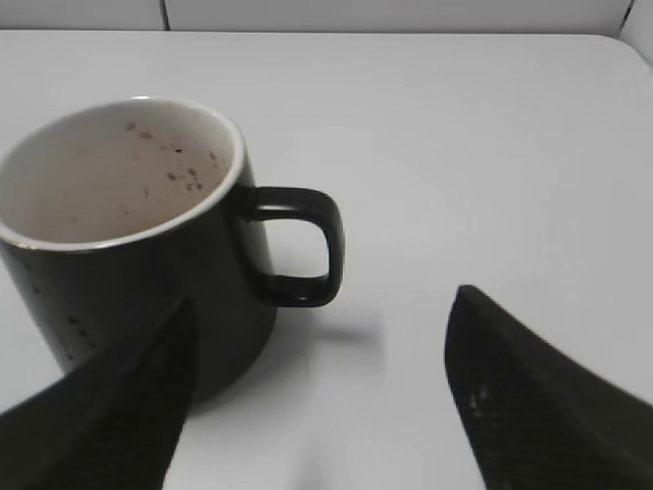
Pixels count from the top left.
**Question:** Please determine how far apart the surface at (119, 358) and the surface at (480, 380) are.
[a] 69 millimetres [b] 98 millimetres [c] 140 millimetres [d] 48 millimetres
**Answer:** [a]

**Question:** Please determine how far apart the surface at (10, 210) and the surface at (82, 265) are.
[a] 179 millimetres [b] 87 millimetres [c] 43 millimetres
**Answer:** [c]

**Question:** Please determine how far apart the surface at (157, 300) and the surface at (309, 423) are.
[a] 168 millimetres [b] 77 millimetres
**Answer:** [b]

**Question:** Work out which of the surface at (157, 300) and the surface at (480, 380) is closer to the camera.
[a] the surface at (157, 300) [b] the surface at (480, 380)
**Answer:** [b]

